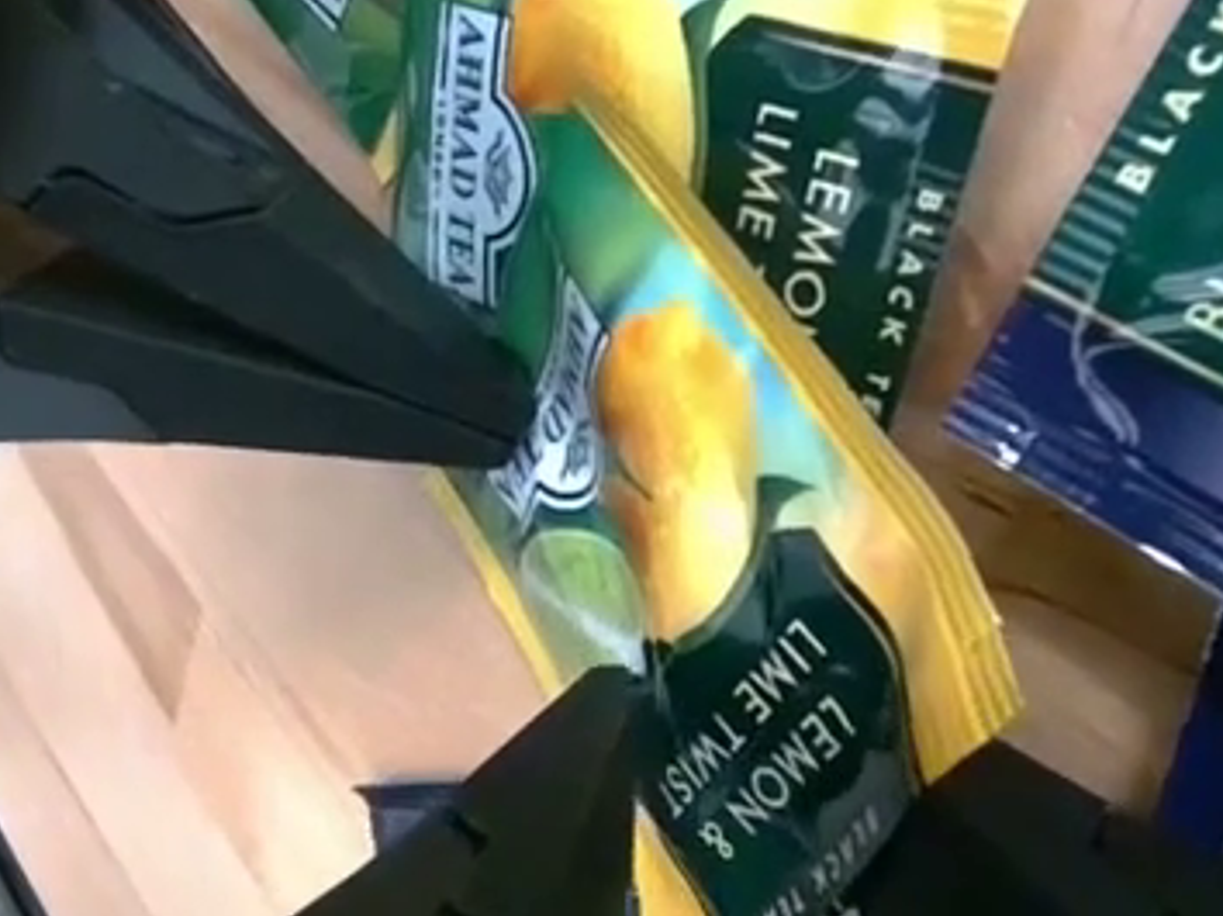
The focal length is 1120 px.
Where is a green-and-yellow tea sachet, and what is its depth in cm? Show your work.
Pixel: (713, 527)
Edge pixels: (556, 116), (849, 881)
Apparent size = √((849 − 556)² + (881 − 116)²) = 819 px
Real size ≈ 7.9 cm
Depth = focal length × real size ÷ apparent size = 1120 × 7.9 ÷ 819 = 10.8 cm
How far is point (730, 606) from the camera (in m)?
0.103
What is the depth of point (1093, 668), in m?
0.093
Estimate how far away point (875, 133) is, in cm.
9.6
